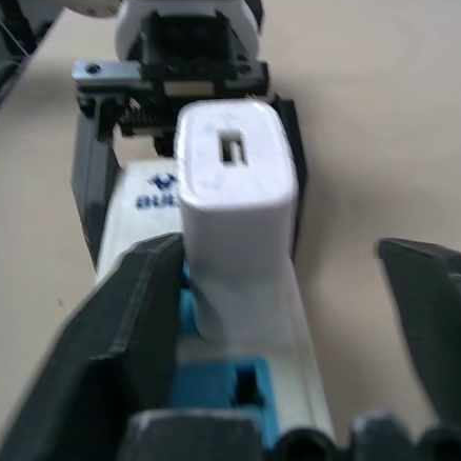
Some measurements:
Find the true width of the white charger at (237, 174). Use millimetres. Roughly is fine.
25 millimeters.
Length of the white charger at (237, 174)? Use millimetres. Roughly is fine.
66 millimeters.
